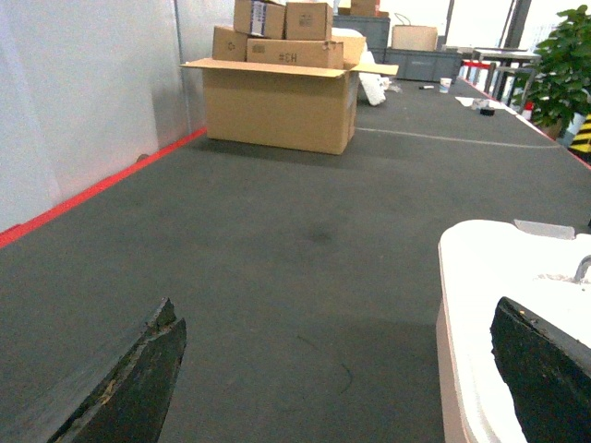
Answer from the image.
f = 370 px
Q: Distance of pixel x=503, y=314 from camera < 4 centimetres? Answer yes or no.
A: No.
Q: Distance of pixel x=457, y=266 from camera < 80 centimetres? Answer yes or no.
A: Yes.
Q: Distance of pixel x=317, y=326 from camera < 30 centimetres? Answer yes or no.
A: No.
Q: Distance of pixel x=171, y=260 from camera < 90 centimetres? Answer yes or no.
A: Yes.
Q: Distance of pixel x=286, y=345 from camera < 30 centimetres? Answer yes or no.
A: No.
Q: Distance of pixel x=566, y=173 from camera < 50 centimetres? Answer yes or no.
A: No.
